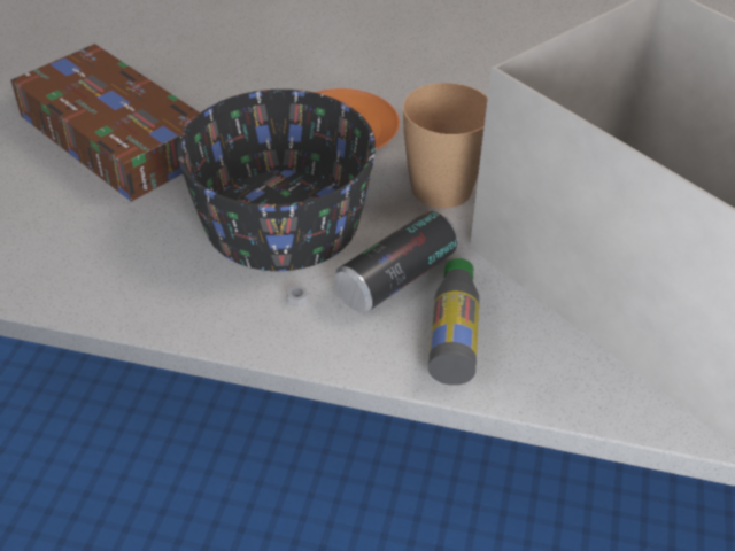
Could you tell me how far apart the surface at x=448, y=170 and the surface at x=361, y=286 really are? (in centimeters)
18.7 cm
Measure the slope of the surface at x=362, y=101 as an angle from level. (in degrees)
25°
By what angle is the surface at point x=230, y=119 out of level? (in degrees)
82°
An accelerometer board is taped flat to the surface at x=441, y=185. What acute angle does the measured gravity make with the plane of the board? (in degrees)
9°
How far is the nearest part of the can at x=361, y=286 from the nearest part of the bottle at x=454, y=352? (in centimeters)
1.1 cm
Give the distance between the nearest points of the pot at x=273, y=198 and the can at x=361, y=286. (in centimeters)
3.7 cm
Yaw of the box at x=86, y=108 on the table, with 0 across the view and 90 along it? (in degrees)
45°
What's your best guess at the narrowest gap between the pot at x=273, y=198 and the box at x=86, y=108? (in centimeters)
4.3 cm
